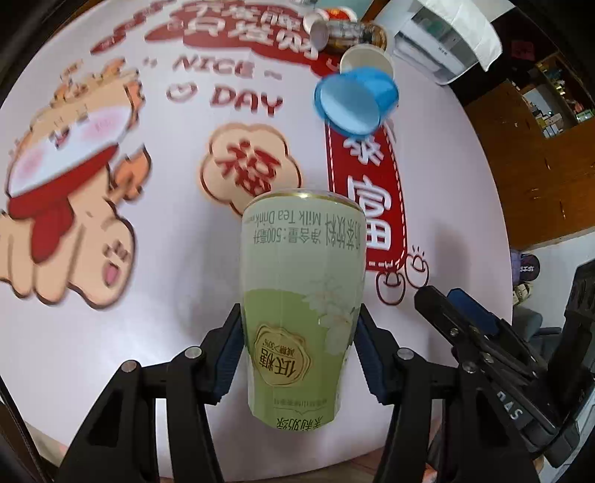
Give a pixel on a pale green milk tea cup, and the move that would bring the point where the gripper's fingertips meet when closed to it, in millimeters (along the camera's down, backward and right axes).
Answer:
(301, 297), offset (-19, 54, 2)

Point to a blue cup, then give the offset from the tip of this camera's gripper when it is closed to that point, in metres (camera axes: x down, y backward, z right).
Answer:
(353, 104), offset (-0.176, -0.050, 0.055)

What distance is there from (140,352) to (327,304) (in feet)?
0.43

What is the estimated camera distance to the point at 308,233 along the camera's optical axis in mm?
78

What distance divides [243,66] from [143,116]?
0.415 ft

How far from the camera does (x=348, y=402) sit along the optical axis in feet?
0.54

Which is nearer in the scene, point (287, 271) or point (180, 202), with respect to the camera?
point (287, 271)

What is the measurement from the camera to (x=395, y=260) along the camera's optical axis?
0.21m

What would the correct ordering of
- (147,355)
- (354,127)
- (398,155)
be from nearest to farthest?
1. (147,355)
2. (354,127)
3. (398,155)

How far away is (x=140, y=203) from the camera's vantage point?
133 millimetres

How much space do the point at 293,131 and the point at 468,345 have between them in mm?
215

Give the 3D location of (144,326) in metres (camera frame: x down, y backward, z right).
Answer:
(0.049, -0.121, -0.100)

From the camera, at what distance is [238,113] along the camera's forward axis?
176 mm

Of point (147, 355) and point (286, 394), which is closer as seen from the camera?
point (286, 394)

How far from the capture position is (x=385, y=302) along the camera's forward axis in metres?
0.20

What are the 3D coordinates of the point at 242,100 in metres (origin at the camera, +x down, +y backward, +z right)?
(-0.145, -0.180, -0.052)

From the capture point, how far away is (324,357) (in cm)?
7.8

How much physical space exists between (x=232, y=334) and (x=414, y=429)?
73mm

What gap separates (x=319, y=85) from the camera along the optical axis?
0.18 m
